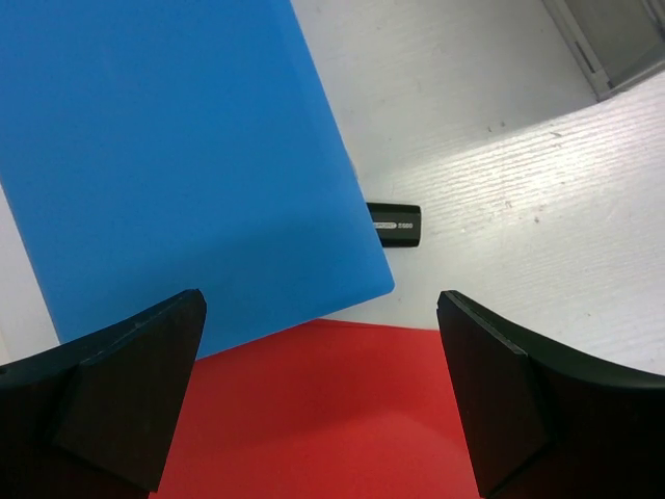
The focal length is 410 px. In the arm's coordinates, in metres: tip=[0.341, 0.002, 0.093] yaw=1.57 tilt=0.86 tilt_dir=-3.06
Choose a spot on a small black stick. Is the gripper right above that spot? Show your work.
Small black stick: pixel (395, 225)
Going straight down, the gripper lands at: (340, 280)
Offset right in the image ≈ 0.031 m
Offset up in the image ≈ 0.030 m
Image right, in the arm's axes = (cos(yaw), sin(yaw)) = (cos(1.57), sin(1.57)) = (0.001, 1.000)
Image up, in the arm's axes = (-sin(yaw), cos(yaw)) = (-1.000, 0.001)
Move = offset right · image right + offset up · image up = 0.031 · (0.001, 1.000) + 0.030 · (-1.000, 0.001) = (-0.030, 0.031) m
Target = tip + move = (0.341, 0.002) + (-0.030, 0.031) = (0.311, 0.033) m
Length of the move = √((-0.030)² + 0.031²) = 0.043 m
Lined up (within 0.02 m)? 0.043 ≥ 0.02, so no
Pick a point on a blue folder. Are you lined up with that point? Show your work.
Blue folder: pixel (177, 156)
Going straight down, the gripper lands at: (340, 280)
Offset right in the image ≈ -0.092 m
Offset up in the image ≈ 0.070 m
Image right, in the arm's axes = (cos(yaw), sin(yaw)) = (cos(1.57), sin(1.57)) = (0.001, 1.000)
Image up, in the arm's axes = (-sin(yaw), cos(yaw)) = (-1.000, 0.001)
Move = offset right · image right + offset up · image up = -0.092 · (0.001, 1.000) + 0.070 · (-1.000, 0.001) = (-0.070, -0.092) m
Target = tip + move = (0.341, 0.002) + (-0.070, -0.092) = (0.271, -0.090) m
Length of the move = √((-0.070)² + (-0.092)²) = 0.116 m
Lined up (within 0.02 m)? 0.116 ≥ 0.02, so no
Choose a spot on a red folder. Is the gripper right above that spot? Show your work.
Red folder: pixel (312, 426)
Going straight down, the gripper lands at: (340, 280)
Offset right in the image ≈ -0.019 m
Offset up in the image ≈ -0.092 m
Image right, in the arm's axes = (cos(yaw), sin(yaw)) = (cos(1.57), sin(1.57)) = (0.001, 1.000)
Image up, in the arm's axes = (-sin(yaw), cos(yaw)) = (-1.000, 0.001)
Move = offset right · image right + offset up · image up = -0.019 · (0.001, 1.000) + (-0.092) · (-1.000, 0.001) = (0.092, -0.019) m
Target = tip + move = (0.341, 0.002) + (0.092, -0.019) = (0.433, -0.017) m
Length of the move = √(0.092² + (-0.019)²) = 0.094 m
Lined up (within 0.02 m)? 0.094 ≥ 0.02, so no
